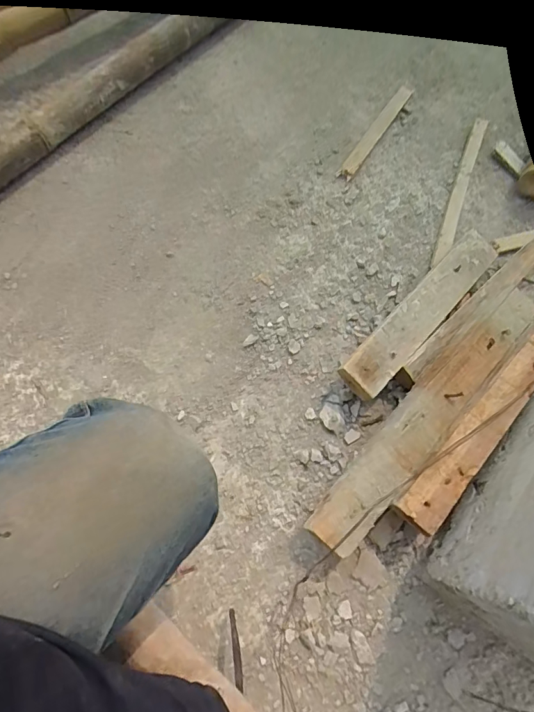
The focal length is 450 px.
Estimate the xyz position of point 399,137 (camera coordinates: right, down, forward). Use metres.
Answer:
(0.234, -0.384, 0.784)

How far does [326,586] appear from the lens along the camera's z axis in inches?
21.20

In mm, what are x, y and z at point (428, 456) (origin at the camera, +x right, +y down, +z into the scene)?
(189, 118, 524)

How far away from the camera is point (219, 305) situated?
0.651 m

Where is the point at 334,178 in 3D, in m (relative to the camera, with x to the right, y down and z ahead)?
(0.114, -0.300, 0.753)

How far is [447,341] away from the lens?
1.928ft

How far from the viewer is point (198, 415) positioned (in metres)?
0.599

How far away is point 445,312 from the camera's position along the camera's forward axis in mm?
617

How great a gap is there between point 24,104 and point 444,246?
2.378 feet

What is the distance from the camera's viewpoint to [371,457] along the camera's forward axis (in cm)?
52.2

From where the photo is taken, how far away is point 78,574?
0.268 meters

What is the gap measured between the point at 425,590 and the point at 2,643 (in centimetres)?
47.5

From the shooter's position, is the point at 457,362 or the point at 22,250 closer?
the point at 457,362

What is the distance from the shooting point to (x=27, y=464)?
286mm

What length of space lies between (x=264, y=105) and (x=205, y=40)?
0.591ft

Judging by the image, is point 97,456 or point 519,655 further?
point 519,655

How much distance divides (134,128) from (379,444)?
62.5 centimetres

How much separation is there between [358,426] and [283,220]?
1.136 ft

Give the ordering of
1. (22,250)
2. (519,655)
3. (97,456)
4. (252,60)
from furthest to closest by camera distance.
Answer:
(252,60)
(22,250)
(519,655)
(97,456)

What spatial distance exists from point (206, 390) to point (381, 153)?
0.512 m

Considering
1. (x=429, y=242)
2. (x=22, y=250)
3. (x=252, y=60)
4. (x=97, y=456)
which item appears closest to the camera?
(x=97, y=456)

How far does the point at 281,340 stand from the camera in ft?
2.095

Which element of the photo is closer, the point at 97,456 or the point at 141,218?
the point at 97,456
